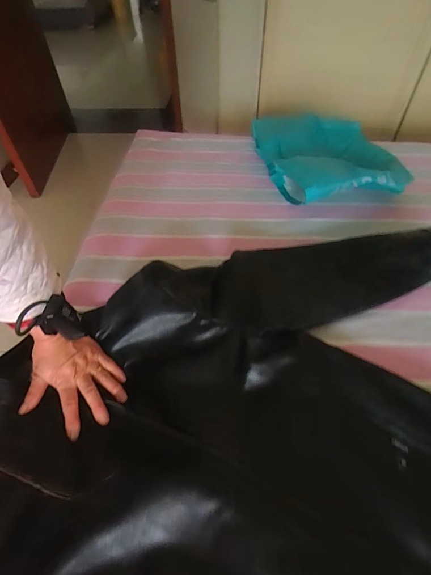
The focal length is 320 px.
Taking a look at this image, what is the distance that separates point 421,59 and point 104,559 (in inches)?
68.89

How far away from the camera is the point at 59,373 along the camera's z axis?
0.453m

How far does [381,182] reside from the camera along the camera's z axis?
675 millimetres

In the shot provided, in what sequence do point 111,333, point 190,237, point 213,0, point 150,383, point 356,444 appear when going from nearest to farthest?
point 356,444 → point 150,383 → point 111,333 → point 190,237 → point 213,0

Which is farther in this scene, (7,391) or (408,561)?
(7,391)

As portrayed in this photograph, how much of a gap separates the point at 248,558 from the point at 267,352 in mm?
232

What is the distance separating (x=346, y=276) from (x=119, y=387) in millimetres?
425

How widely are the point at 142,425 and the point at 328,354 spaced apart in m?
0.285

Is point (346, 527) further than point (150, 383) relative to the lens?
No

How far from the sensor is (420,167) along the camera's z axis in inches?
34.19

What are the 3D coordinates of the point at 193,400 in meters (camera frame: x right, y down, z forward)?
(-0.030, 0.156, 0.437)

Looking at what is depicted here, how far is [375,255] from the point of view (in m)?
0.588

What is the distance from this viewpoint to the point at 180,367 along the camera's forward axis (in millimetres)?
467

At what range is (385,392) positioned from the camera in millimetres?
438

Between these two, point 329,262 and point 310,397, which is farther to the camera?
point 329,262

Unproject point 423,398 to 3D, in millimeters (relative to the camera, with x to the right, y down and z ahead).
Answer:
(284, 151, 430)

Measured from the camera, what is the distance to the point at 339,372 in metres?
0.455

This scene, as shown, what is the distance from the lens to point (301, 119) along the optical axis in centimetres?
86.0

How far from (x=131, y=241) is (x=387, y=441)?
22.34 inches

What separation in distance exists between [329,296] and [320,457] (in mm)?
259

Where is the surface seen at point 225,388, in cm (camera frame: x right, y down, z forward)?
(1.4, 14.1, 44.3)

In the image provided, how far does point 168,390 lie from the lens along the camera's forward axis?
0.452 metres

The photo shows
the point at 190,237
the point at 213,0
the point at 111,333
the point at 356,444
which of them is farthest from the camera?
the point at 213,0
